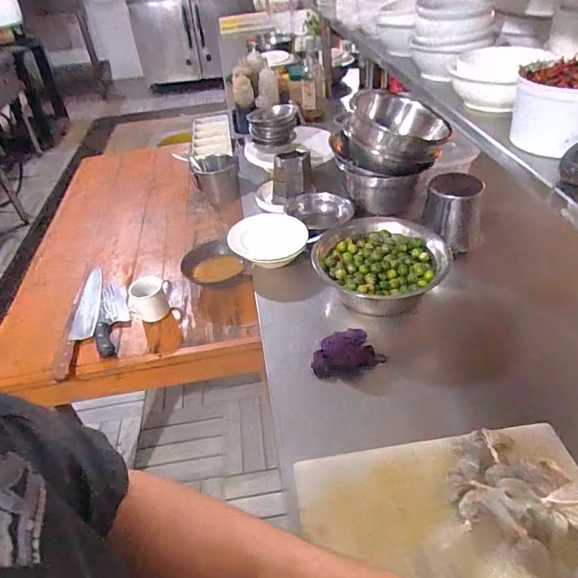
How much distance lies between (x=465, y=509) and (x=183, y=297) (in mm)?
776

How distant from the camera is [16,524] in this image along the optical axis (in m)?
0.227

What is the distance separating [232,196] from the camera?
1527mm

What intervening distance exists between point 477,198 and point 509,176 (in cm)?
7.9

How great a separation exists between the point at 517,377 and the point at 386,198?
20.67 inches

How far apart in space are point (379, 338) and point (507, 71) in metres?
0.641

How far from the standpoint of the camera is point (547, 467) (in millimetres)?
623

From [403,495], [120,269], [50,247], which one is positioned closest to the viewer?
[403,495]

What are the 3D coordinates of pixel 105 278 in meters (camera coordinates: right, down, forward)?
(-0.493, -0.028, 1.219)

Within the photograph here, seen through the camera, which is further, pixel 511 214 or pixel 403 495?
pixel 511 214

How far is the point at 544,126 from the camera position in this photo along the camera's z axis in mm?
735

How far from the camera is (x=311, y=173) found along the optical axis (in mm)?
1294

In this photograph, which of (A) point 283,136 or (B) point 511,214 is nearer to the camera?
(B) point 511,214

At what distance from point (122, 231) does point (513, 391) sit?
3.897 feet

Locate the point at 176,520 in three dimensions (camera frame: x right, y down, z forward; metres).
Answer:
(-0.090, 0.187, 0.366)

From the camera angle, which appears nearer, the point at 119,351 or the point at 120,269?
the point at 119,351

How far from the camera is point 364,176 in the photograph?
116.8cm

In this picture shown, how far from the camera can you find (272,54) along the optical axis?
2280mm

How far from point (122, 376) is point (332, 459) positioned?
56.4 centimetres

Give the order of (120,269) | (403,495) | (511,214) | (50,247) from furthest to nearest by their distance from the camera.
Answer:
(50,247) > (120,269) > (511,214) > (403,495)

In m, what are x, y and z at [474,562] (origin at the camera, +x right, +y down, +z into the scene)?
(0.227, 0.335, 0.555)

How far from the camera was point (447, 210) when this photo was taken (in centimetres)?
106.5

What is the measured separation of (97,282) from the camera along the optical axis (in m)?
1.179
